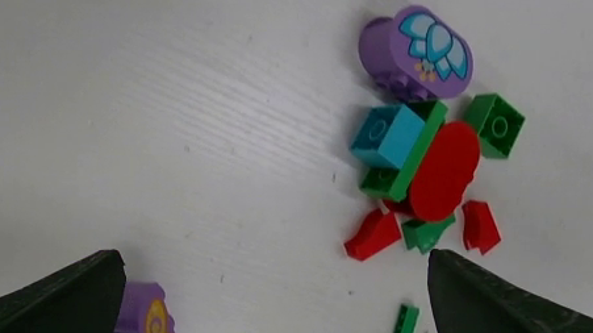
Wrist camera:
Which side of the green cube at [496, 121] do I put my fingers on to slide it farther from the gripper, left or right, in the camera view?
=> left
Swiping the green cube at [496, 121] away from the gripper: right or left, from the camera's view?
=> right
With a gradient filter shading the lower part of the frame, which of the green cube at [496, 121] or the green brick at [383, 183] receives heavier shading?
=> the green brick
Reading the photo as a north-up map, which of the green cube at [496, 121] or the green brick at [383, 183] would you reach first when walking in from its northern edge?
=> the green cube
